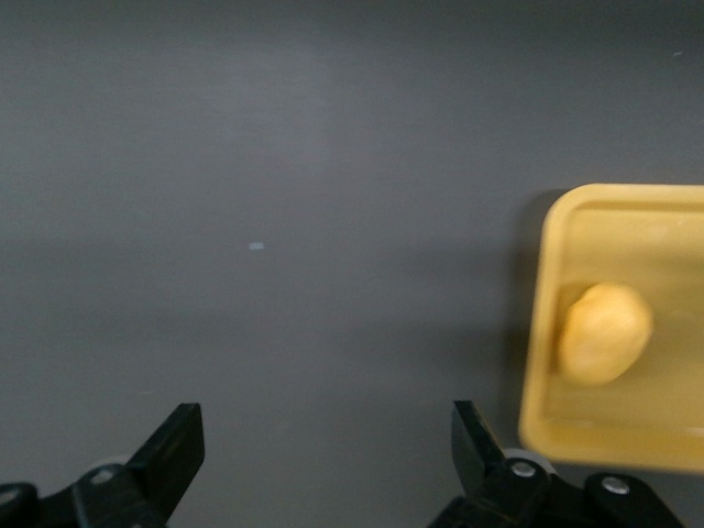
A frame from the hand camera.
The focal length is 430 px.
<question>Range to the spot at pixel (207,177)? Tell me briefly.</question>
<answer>Approximately 41.1 cm.</answer>
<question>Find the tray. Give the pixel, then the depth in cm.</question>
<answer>(536,364), 39.1 cm</answer>
